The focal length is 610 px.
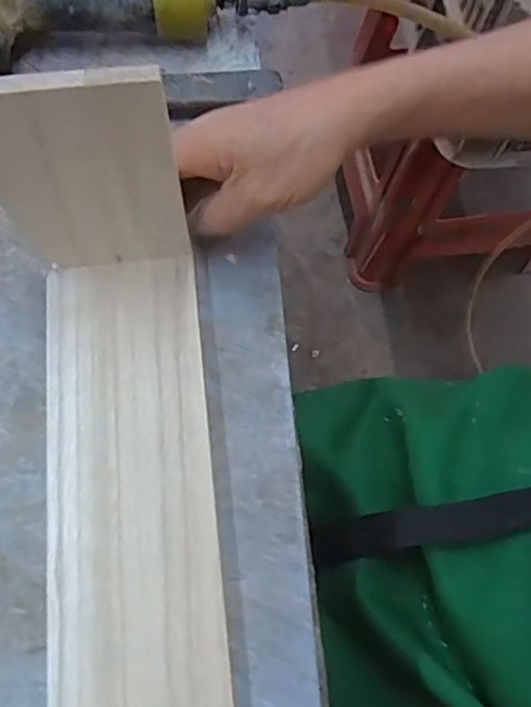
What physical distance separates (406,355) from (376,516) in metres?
0.660

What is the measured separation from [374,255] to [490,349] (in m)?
0.277

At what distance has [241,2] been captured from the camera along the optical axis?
1.299 ft

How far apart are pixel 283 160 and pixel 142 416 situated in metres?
0.158

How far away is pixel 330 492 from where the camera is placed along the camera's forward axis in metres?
0.429

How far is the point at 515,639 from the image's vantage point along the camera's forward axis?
36.5 cm

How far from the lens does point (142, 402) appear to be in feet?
1.135

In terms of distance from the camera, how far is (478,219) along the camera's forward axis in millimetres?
937

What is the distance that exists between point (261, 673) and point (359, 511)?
131 mm

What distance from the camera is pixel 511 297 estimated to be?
110.6 centimetres

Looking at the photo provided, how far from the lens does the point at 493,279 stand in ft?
3.604

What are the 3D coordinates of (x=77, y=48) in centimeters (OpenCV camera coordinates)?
(-13.1, -21.3, 41.3)

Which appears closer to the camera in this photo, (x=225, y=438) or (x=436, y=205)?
(x=225, y=438)

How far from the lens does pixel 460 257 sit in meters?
1.029

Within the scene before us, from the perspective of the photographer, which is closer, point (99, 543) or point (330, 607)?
point (99, 543)

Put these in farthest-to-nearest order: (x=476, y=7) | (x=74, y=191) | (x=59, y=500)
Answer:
(x=476, y=7) > (x=59, y=500) > (x=74, y=191)

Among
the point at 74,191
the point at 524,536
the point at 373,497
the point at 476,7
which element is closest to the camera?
the point at 74,191

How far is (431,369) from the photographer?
103.7 cm

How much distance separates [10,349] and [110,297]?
0.066 metres

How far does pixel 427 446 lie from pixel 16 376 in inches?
10.59

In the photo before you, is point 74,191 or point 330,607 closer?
point 74,191

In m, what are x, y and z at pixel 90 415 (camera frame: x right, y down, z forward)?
(-0.098, 0.034, 0.343)

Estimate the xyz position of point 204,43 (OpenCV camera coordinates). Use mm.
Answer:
(-42, -216, 414)
